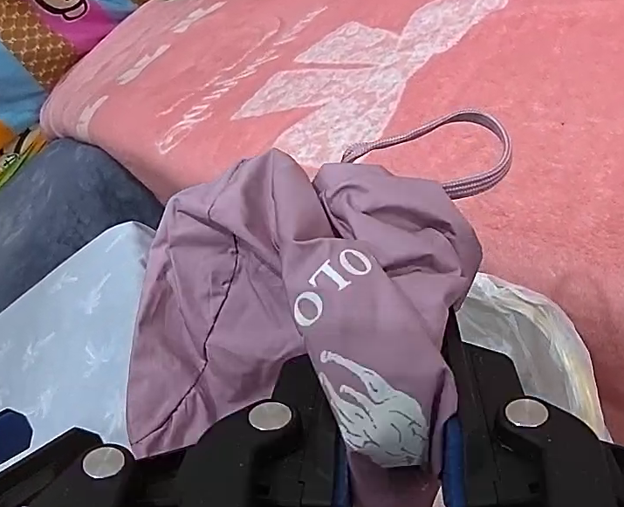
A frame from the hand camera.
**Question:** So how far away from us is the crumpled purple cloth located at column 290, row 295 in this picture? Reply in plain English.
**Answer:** The depth is 3.6 inches.

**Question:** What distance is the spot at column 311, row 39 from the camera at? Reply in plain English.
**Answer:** I'd say 24.1 inches.

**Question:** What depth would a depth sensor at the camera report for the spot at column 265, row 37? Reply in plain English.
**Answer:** 27.7 inches from the camera.

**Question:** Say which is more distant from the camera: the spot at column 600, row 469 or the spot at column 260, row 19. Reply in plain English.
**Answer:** I think the spot at column 260, row 19.

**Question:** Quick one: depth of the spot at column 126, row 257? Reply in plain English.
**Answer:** 22.4 inches or so.

